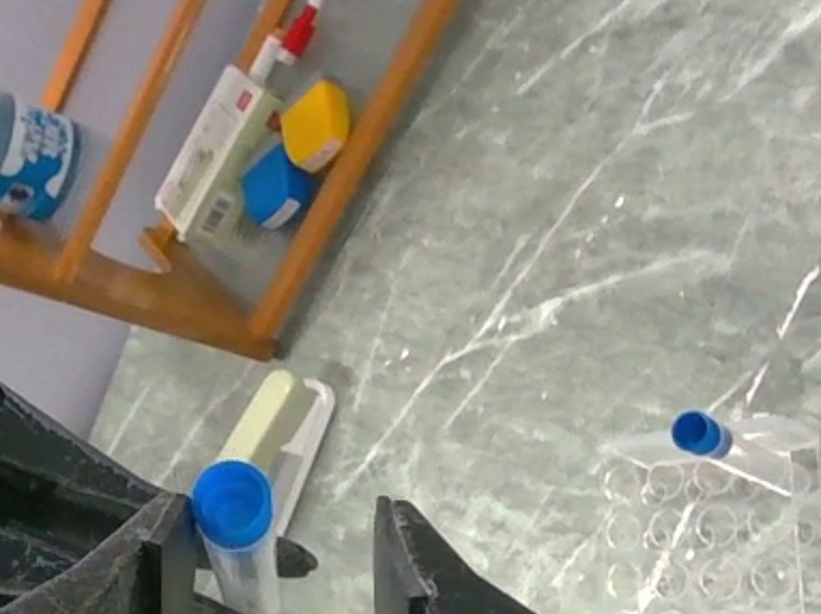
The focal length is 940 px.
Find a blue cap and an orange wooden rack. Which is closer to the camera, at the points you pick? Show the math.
Blue cap: pixel (233, 492), depth: about 14.9 cm
Orange wooden rack: pixel (175, 299), depth: about 58.9 cm
Comparison: 14.9 < 58.9
Closer to the camera: blue cap
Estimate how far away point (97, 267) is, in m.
0.56
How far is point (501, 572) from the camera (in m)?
0.44
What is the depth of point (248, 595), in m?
0.19
